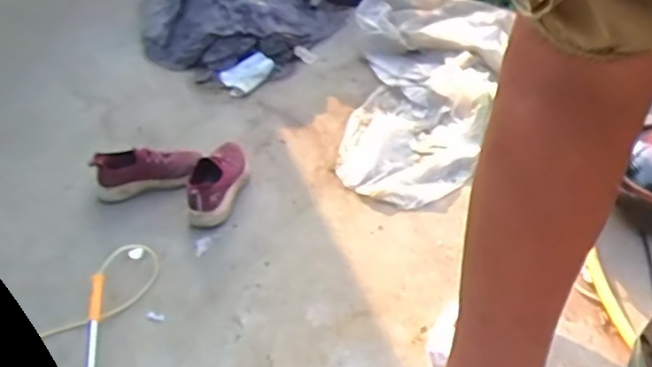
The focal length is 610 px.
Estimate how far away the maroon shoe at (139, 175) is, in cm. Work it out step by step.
Edges: (96, 169), (202, 156)
Actual size across the view: about 25.8 cm
Size in the image = sqrt((202 - 96)^2 + (169 - 156)^2) = 107 px
Depth = focal length * actual size / size in the image = 610 * 25.8 / 107 = 147.1 cm
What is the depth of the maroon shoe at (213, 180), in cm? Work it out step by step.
Edges: (236, 143), (194, 226)
Actual size across the view: about 21.8 cm
Size in the image = sqrt((236 - 194)^2 + (226 - 143)^2) = 93 px
Depth = focal length * actual size / size in the image = 610 * 21.8 / 93 = 143.0 cm
